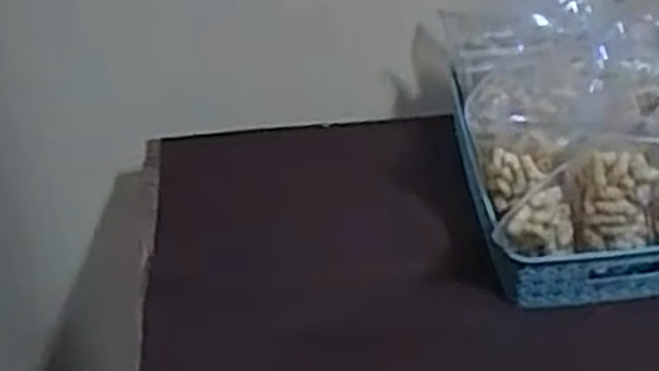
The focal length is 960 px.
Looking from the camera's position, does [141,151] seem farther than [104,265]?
No

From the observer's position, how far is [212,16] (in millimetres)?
909

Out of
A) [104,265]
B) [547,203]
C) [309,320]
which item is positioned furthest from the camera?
[104,265]

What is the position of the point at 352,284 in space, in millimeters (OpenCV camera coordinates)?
(23, 95, 934)

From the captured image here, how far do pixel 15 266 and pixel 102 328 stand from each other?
5.69 inches

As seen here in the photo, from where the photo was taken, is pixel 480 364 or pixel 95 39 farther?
pixel 95 39

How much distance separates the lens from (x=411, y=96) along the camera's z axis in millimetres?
1194

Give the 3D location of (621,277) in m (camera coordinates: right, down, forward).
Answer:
(0.267, 0.084, 0.864)

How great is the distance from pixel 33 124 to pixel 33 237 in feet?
0.660

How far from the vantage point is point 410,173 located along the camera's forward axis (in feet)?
3.501

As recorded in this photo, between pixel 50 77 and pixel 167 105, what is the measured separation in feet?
0.403

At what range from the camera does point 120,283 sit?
130.5 cm

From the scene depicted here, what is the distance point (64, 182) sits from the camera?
47.02 inches

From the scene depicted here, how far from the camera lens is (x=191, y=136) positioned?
3.607 feet

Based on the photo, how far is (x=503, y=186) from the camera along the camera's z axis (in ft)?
2.876

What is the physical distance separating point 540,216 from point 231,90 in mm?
390

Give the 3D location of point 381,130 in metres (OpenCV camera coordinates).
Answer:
(0.060, -0.062, 1.083)

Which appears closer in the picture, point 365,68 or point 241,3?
point 241,3

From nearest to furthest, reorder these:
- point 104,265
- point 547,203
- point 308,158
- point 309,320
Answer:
point 547,203
point 309,320
point 308,158
point 104,265

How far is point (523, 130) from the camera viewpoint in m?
0.858

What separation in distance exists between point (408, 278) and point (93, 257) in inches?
20.36

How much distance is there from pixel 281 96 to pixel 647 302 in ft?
1.459

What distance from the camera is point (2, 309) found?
1323 millimetres
